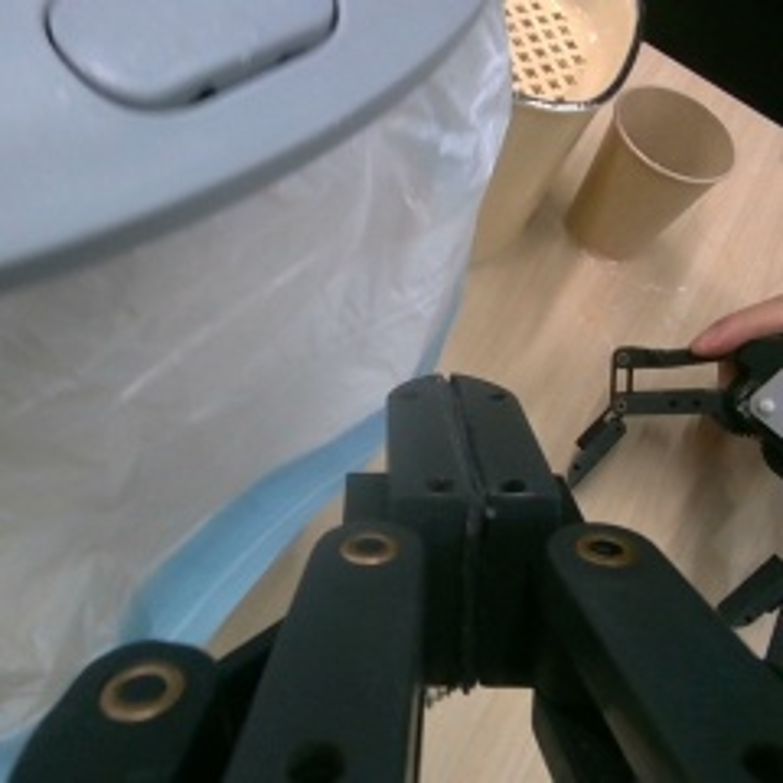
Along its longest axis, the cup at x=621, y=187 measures four inches.
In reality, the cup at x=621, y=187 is two inches wide.
